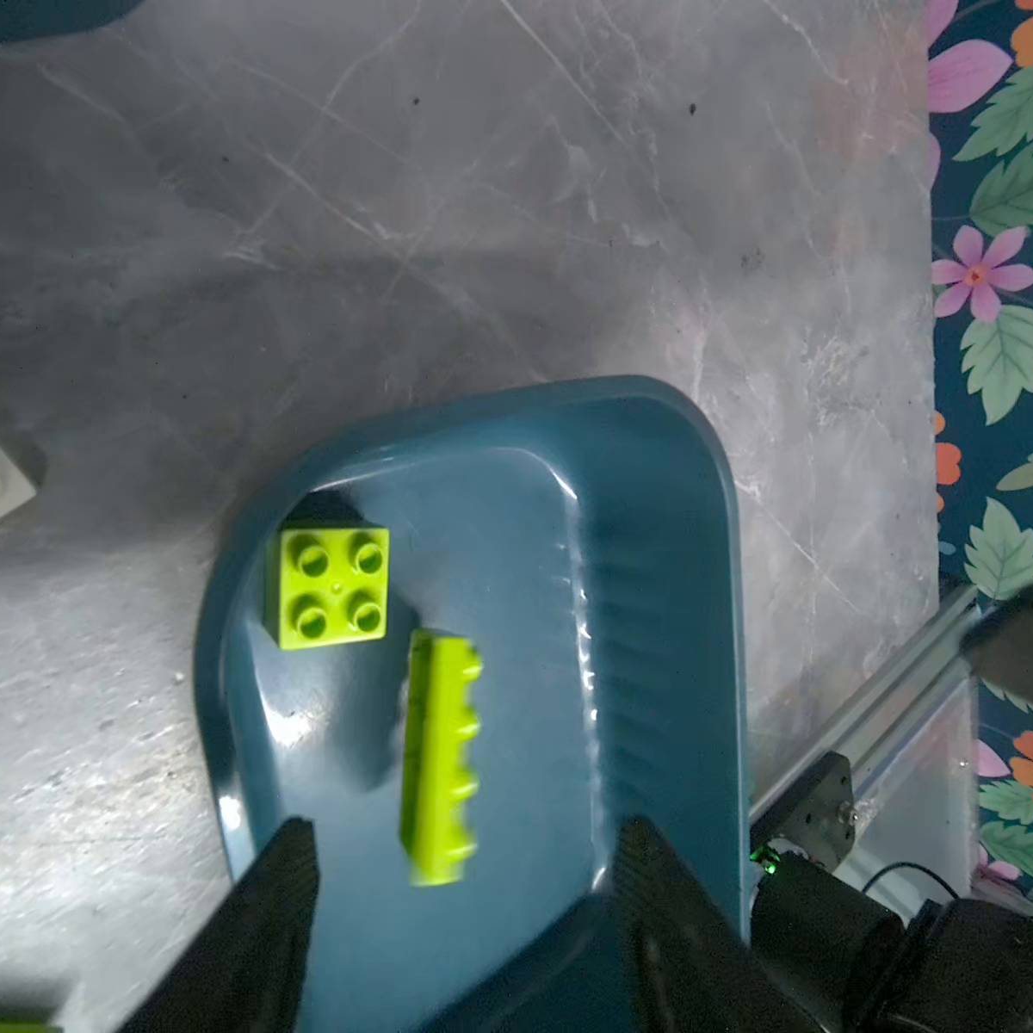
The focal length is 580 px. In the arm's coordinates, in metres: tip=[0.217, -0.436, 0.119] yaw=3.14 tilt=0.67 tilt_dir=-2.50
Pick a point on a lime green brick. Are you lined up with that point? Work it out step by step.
Lime green brick: at (444, 664)
Going straight down, the gripper lands at: (297, 674)
Gap right in the image ~ 0.034 m
Gap up in the image ~ 0.005 m
Image right, in the arm's axes = (cos(yaw), sin(yaw)) = (cos(3.14), sin(3.14)) = (-1.000, 0.002)
Image up, in the arm's axes = (-sin(yaw), cos(yaw)) = (-0.002, -1.000)
Move = gap right * image right + gap up * image up = 0.034 * (-1.000, 0.002) + 0.005 * (-0.002, -1.000) = (-0.034, -0.005) m
Goal = tip + move = (0.217, -0.436) + (-0.034, -0.005) = (0.183, -0.441) m
Length of the move = sqrt((-0.034)**2 + (-0.005)**2) = 0.034 m
Lined up (within 0.02 m)? 0.034 >= 0.02, so no
